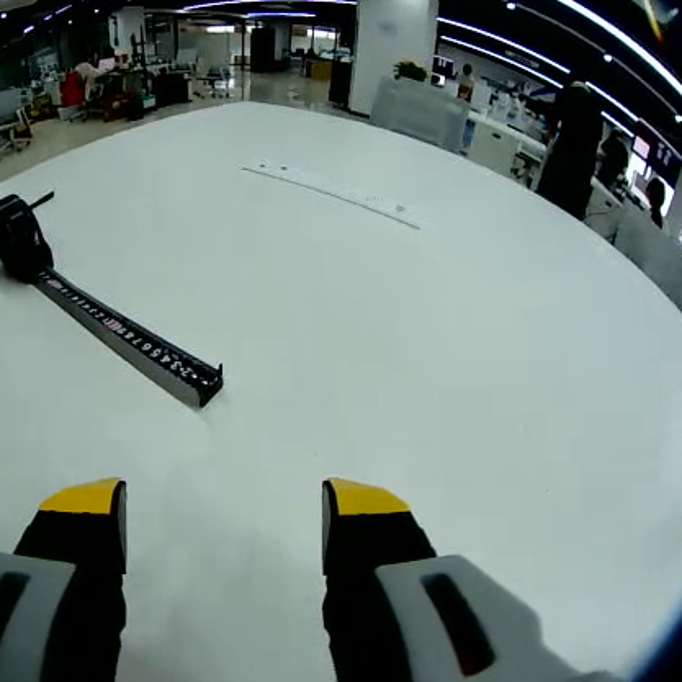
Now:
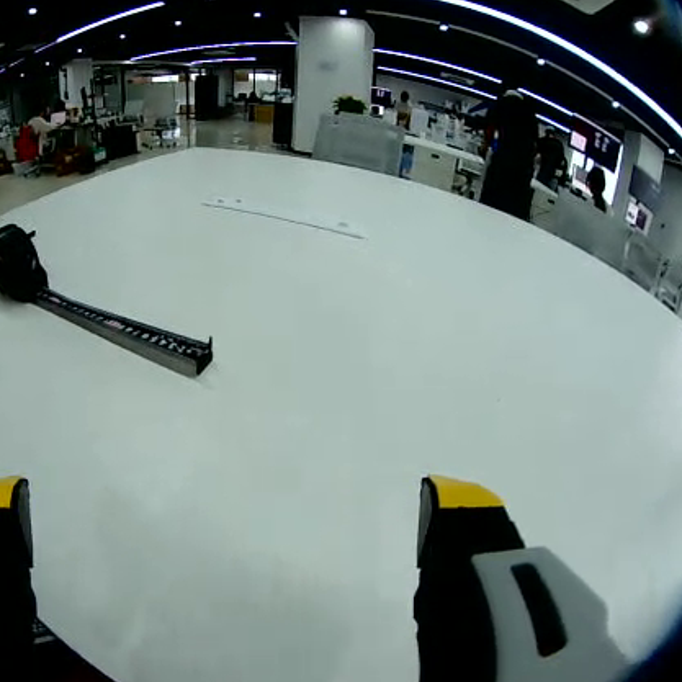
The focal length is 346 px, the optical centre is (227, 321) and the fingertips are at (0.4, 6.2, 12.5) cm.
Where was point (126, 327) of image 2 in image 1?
[127, 332]
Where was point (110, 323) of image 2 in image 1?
[110, 323]
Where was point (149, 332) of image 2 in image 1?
[152, 343]
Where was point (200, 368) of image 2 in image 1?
[205, 400]
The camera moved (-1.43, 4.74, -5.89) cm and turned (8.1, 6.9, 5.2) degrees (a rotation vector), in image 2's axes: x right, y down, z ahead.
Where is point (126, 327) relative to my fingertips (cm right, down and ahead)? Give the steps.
Match in image 1: (127, 332)
Lens distortion: small
With the camera's turn undone = (127, 332) rotated by (-8.1, -6.9, -5.2) degrees = (82, 395)
Shift in y = 395 - 327 = 68 px
Pixels from centre = 395 - 321 = 74 px
Depth = (focal length * move down - pixels from centre * move ahead) / shift = (346 * 4.74 - 74 * (-5.89)) / 68 = (1640.04 - (-435.86)) / 68 = 2075.9 / 68 = 30.5 cm
Right of the camera ≈ -9.2 cm
Down from the camera ≈ 0.6 cm
Offset = (right, down, depth) - fingertips = (-9.2, 0.6, 30.5) - (0.4, 6.2, 12.5) = (-9.6, -5.6, 18.0) cm
Is that point where the fingertips would close? no
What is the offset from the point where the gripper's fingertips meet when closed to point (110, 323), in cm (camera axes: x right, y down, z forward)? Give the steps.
Match in image 1: (110, 323)
Lens distortion: small
With the camera's turn undone = (110, 323) rotated by (-8.1, -6.9, -5.2) degrees = (62, 387)
Shift in y = 387 - 323 = 64 px
Pixels from centre = 387 - 321 = 66 px
Depth = (focal length * move down - pixels from centre * move ahead) / shift = (346 * 4.74 - 66 * (-5.89)) / 64 = (1640.04 - (-388.74)) / 64 = 2028.78 / 64 = 31.7 cm
Right of the camera ≈ -11.1 cm
Down from the camera ≈ 0.2 cm
Offset = (right, down, depth) - fingertips = (-11.1, 0.2, 31.7) - (0.4, 6.2, 12.5) = (-11.5, -6.0, 19.2) cm
Is that point where the fingertips would close? no
